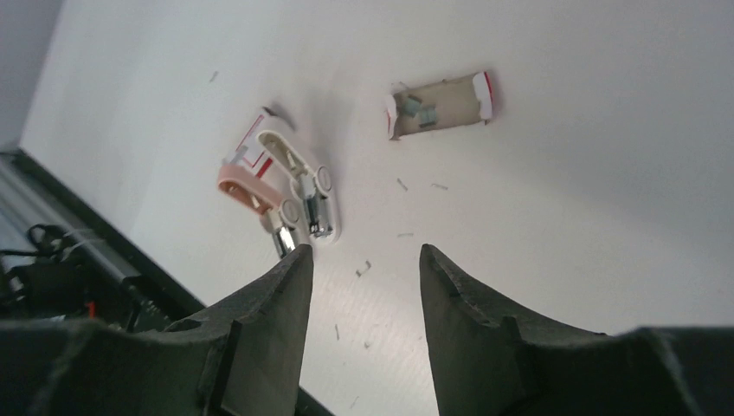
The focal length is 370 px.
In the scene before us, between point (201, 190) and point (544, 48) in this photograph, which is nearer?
point (544, 48)

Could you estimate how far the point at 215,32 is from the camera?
0.383 metres

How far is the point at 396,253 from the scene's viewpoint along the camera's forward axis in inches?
11.63

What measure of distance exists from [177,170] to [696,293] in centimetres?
44.9

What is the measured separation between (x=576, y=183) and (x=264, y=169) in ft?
0.837

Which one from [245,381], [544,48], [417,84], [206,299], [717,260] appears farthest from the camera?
[206,299]

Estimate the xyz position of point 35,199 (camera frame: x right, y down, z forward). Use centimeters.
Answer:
(-46.2, -1.2, 50.7)

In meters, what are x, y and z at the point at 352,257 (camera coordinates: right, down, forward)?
(-0.015, 0.041, 0.311)

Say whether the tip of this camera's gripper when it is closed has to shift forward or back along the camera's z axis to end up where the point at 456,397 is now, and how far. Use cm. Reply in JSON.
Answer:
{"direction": "back", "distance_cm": 6.2}

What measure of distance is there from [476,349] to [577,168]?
0.711 feet

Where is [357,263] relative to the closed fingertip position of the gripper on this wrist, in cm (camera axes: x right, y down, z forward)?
(-0.8, 2.9, 15.9)

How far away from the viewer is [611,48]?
0.241 meters

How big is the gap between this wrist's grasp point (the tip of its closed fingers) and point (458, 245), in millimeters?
144

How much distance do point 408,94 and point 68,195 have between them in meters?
0.469

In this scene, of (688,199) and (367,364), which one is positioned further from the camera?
(367,364)

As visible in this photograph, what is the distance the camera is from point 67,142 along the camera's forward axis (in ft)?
1.590

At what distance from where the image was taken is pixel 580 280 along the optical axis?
0.243m

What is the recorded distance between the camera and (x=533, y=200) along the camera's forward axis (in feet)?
0.842

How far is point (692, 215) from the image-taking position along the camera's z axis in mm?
221

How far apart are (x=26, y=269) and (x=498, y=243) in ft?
1.533

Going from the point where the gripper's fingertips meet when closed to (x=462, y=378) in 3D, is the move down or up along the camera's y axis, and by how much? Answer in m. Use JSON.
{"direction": "down", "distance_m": 0.021}

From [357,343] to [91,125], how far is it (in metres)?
0.433

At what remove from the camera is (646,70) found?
0.233 metres

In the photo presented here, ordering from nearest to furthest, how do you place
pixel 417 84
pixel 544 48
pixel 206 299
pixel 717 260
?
pixel 717 260, pixel 544 48, pixel 417 84, pixel 206 299

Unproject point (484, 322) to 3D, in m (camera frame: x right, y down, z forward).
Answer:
(0.023, 0.023, 0.075)

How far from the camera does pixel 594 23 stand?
0.806ft
